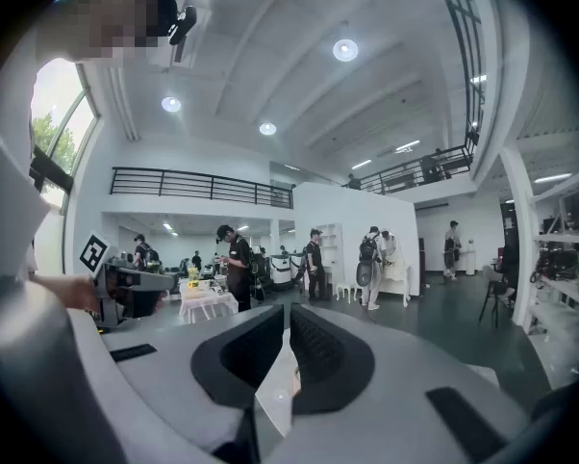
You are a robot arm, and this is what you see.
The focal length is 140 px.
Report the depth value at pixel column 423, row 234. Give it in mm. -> Approximately 3640 millimetres.
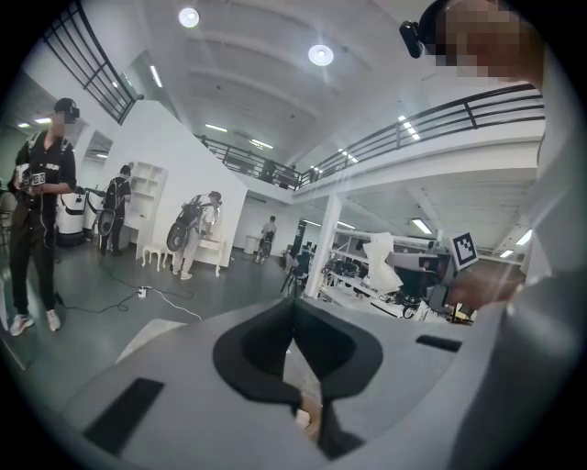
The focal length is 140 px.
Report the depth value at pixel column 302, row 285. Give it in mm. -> Approximately 3462 millimetres.
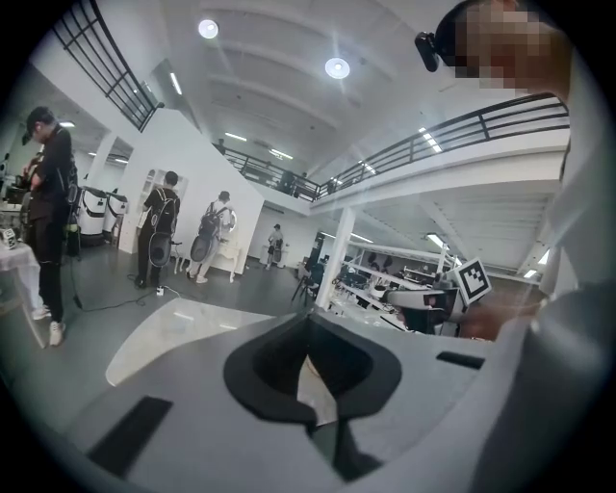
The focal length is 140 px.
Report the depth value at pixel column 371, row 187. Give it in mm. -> Approximately 2619 millimetres.
